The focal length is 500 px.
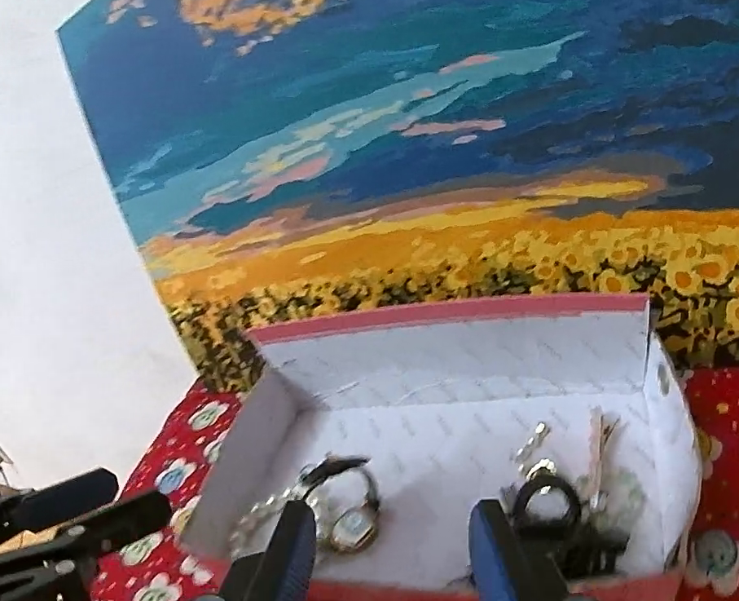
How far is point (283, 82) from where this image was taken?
1.017 feet

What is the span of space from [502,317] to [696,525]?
16.9 cm

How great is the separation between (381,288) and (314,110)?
13.5 cm

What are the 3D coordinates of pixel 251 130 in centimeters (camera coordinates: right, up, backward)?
(-8.3, 12.2, -33.4)

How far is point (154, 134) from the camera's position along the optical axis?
1.179 ft

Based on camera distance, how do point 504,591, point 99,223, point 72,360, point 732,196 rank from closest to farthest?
point 504,591 → point 732,196 → point 99,223 → point 72,360

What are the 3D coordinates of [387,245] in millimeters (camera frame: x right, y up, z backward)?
(12, 38, -344)

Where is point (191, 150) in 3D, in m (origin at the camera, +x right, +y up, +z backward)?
(-0.135, 0.118, -0.356)

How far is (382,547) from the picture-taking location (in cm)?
26.8

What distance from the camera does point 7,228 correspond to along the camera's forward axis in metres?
0.539

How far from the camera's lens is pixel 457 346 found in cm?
32.4

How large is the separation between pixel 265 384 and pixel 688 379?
31.3 cm

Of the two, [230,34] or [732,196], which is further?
[230,34]

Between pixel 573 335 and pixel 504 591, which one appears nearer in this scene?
pixel 504 591

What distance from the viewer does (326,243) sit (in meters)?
0.359

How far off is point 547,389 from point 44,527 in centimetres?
31.7

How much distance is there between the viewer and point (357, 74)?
11.55 inches

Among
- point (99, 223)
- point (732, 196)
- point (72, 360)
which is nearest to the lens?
point (732, 196)

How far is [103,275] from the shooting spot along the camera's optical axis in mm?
528

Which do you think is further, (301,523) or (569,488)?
(569,488)

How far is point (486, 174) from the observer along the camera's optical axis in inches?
11.76

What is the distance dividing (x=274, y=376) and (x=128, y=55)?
28.9 cm

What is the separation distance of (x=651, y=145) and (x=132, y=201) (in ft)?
1.295
